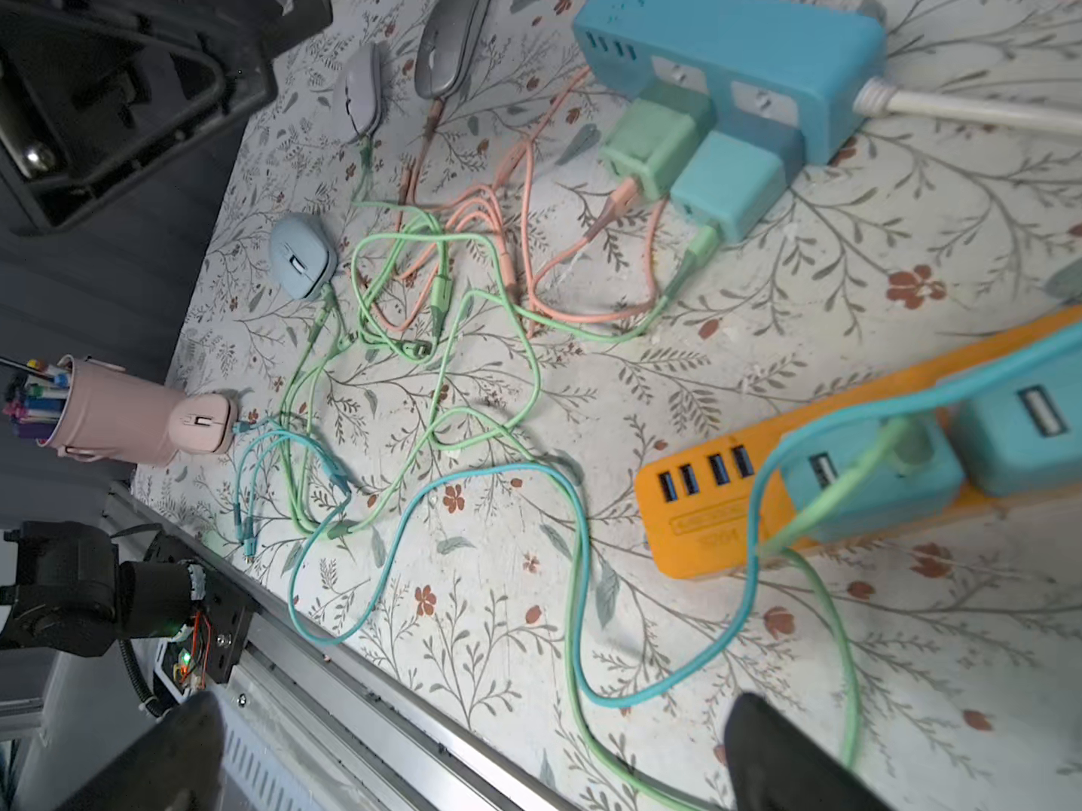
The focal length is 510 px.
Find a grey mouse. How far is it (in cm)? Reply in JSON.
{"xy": [453, 24], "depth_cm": 40.6}
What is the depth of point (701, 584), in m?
0.232
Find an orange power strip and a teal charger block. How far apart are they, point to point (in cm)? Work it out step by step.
Orange power strip: at (695, 489), depth: about 21.7 cm
Teal charger block: at (730, 184), depth: about 23.8 cm
Offset across the image: about 13.4 cm
Depth offset = 23.8 - 21.7 = 2.1 cm
Distance = sqrt(offset across the image^2 + depth offset^2) = sqrt(13.4^2 + 2.1^2) = 13.6 cm
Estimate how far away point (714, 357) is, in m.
0.250
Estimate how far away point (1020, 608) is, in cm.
17.2
